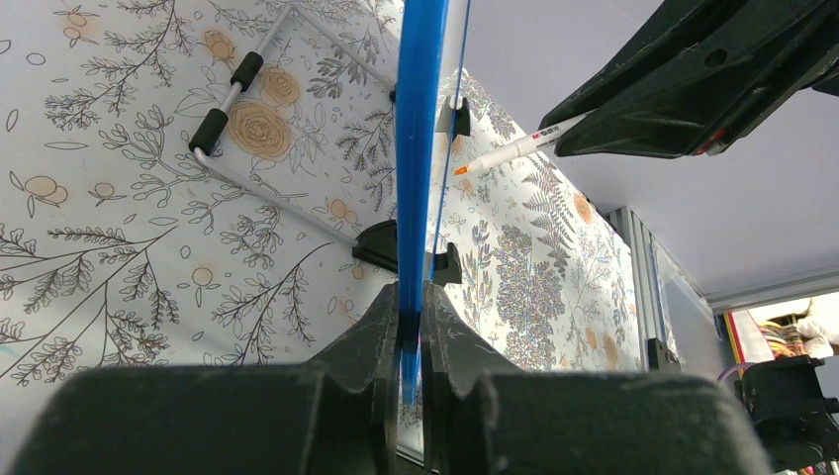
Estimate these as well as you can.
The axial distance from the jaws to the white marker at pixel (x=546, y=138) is 10.4 centimeters.
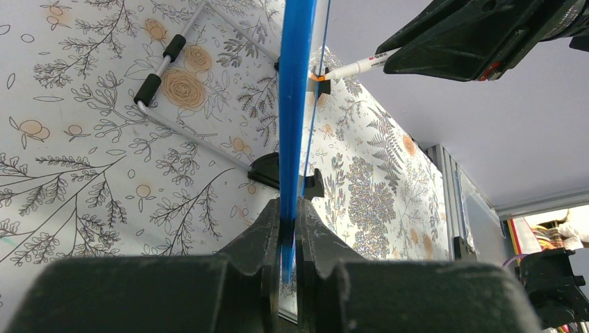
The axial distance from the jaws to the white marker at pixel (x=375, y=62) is 14.0 centimeters.
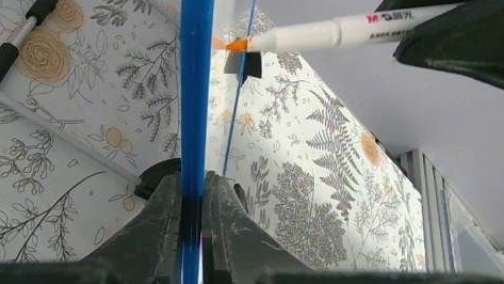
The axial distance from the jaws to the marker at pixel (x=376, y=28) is 3.5 centimeters.
